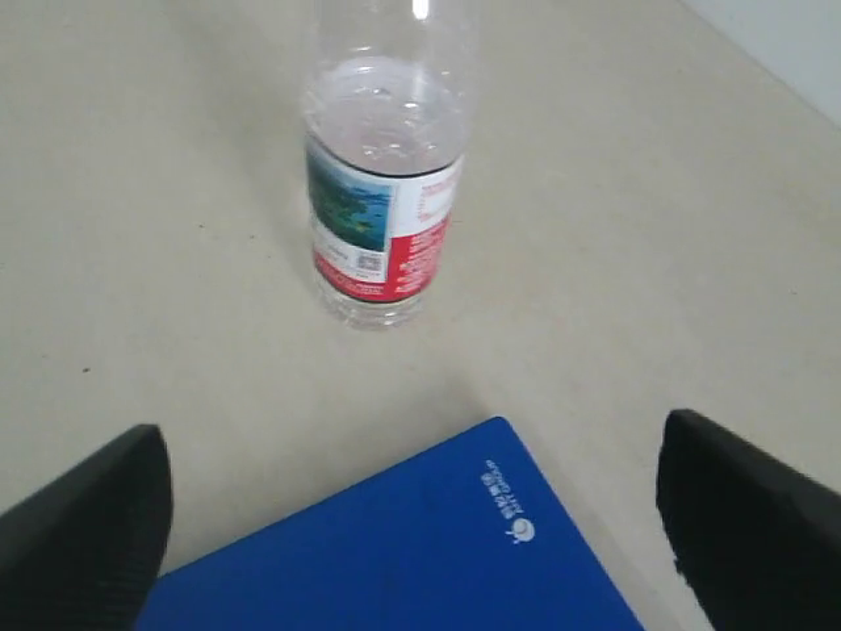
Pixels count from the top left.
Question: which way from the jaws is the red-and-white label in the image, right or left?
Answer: left

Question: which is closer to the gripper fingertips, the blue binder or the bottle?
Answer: bottle

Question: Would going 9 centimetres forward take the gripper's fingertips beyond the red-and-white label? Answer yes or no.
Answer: No.

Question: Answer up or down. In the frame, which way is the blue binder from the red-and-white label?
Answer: down

